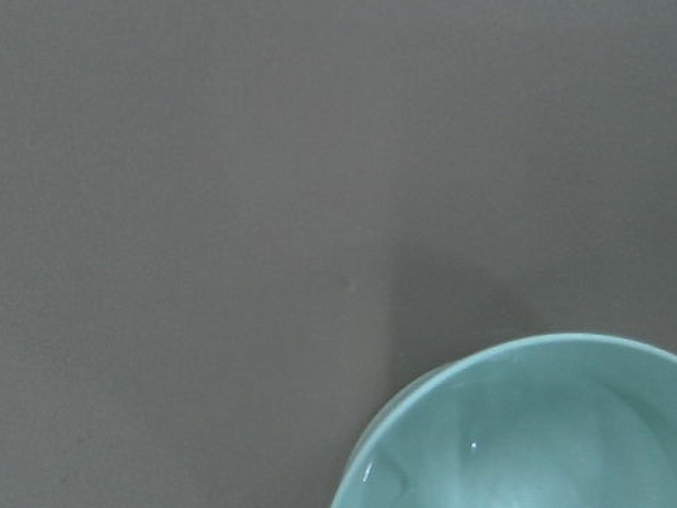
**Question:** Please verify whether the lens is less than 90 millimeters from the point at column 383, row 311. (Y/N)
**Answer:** N

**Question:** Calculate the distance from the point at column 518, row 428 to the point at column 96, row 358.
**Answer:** 123 millimeters

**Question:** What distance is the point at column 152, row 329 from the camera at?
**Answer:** 190 millimeters

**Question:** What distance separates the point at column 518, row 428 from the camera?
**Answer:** 190 millimeters

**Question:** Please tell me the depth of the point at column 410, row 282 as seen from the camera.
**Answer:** 200 millimeters

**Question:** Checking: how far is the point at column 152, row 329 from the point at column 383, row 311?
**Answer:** 69 millimeters

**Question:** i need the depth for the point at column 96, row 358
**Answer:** 188 millimeters

